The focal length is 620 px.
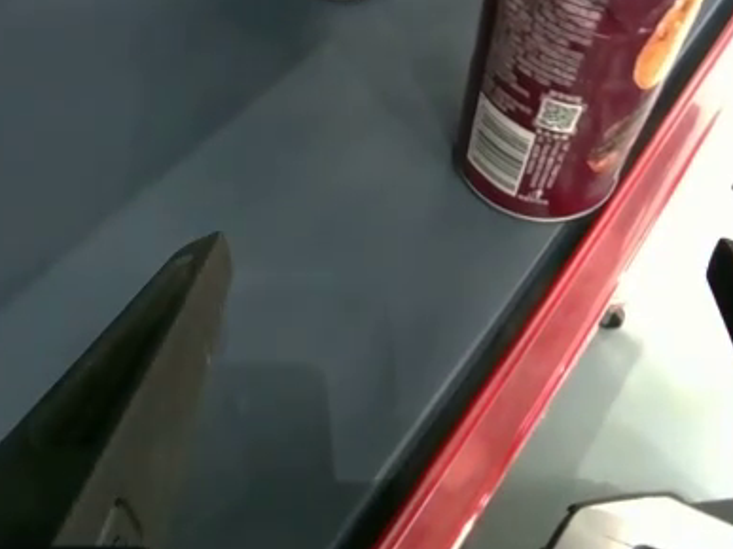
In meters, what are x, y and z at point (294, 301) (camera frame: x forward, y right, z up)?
(0.216, -0.024, -0.010)

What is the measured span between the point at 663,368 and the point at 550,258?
3.397 feet

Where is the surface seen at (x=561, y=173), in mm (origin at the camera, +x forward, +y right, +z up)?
(210, 67, 35)

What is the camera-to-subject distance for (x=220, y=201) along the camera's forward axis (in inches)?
9.45

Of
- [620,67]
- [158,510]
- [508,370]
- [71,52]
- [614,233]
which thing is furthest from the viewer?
[71,52]

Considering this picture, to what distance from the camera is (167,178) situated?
9.69 inches

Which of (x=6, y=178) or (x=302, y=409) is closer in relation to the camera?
(x=302, y=409)

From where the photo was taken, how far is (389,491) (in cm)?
18.5

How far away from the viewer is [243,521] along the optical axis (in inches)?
7.06

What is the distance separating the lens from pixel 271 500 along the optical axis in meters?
0.182

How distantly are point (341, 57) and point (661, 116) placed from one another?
14.3 cm

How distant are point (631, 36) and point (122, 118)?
0.197 m

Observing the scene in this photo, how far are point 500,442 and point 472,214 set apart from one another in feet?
0.275

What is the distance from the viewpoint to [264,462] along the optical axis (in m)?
0.188

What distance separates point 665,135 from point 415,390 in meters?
0.161

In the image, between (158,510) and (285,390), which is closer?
(158,510)

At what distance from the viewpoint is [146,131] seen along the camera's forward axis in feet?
0.851

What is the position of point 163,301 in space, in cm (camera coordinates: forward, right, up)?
(10.3, -3.2, -0.5)

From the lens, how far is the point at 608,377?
3.657 feet

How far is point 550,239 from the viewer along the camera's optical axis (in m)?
0.227

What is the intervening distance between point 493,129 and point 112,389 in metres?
0.162

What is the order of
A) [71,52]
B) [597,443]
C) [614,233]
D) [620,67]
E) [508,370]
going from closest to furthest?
[620,67] → [508,370] → [614,233] → [71,52] → [597,443]

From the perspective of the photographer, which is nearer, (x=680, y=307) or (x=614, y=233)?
(x=614, y=233)
